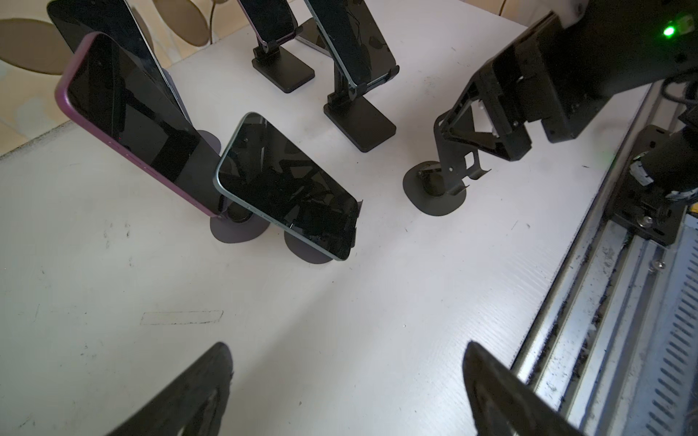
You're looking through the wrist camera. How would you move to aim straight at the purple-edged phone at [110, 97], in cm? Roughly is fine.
left: 16 cm and up: 8 cm
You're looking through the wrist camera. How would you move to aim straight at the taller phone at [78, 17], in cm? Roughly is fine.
left: 28 cm and up: 15 cm
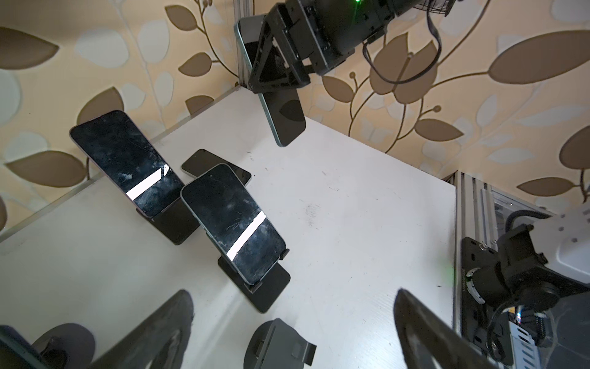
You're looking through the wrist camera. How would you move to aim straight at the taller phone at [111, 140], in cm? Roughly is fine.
left: 26 cm and up: 1 cm
